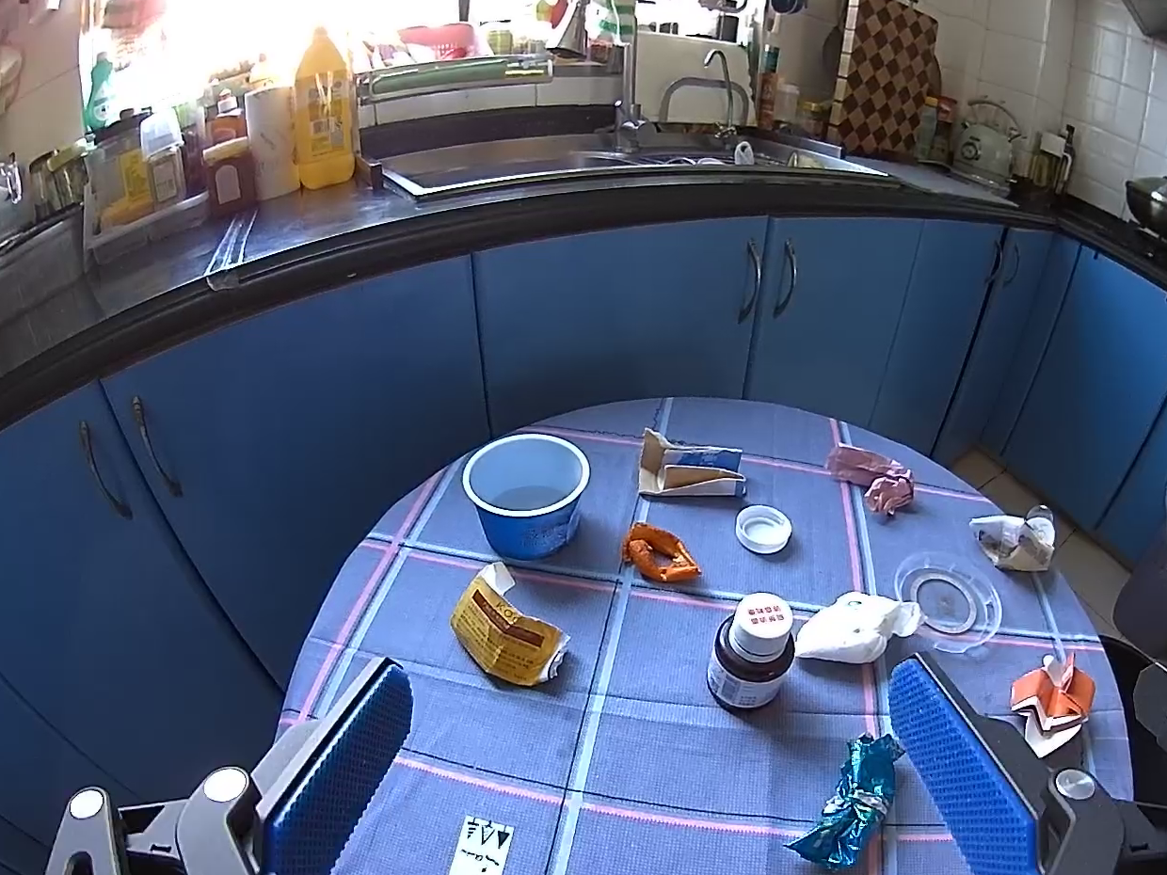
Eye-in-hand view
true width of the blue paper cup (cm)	8.2
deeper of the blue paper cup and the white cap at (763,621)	blue paper cup
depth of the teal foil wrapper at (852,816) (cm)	25.0
